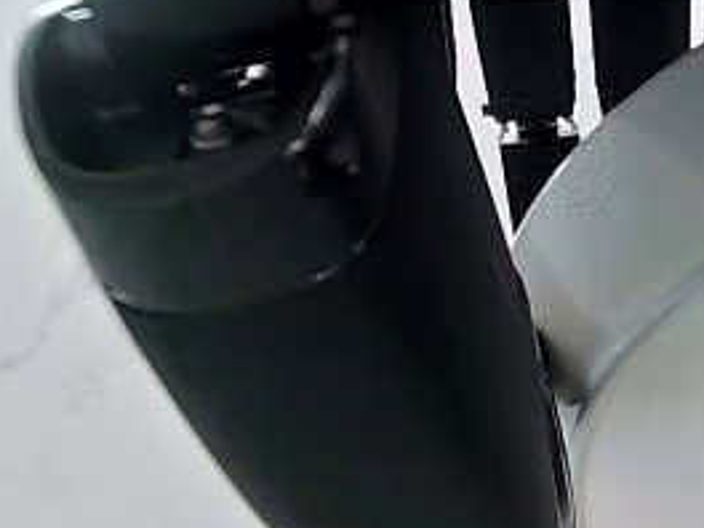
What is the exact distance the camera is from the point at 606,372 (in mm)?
97

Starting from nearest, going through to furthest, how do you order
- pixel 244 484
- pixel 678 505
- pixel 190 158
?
pixel 190 158 < pixel 244 484 < pixel 678 505

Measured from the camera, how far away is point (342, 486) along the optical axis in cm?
7.6

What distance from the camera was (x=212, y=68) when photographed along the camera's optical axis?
0.060 meters

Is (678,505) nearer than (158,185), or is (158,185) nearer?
(158,185)

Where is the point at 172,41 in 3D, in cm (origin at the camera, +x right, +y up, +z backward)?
(-1.2, 1.6, -5.9)

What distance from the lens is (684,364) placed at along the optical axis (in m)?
0.096

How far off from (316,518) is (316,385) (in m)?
0.019

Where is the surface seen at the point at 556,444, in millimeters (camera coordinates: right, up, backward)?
(23, -21, -91)

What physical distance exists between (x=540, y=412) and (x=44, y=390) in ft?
2.718

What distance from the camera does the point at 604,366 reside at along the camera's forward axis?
0.097 metres

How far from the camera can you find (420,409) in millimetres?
69

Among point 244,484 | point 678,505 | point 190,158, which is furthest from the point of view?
point 678,505

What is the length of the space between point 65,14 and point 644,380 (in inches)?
2.93

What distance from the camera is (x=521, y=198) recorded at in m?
0.136

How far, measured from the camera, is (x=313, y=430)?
70 mm

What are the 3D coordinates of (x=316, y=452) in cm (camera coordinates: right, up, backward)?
(-0.3, -1.6, -7.2)

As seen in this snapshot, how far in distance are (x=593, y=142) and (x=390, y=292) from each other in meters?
0.056

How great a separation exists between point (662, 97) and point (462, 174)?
47mm

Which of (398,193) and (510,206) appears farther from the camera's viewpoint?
(510,206)

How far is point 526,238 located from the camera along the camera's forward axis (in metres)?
0.112

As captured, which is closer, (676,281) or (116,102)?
(116,102)

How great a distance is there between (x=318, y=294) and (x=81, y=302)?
31.79 inches
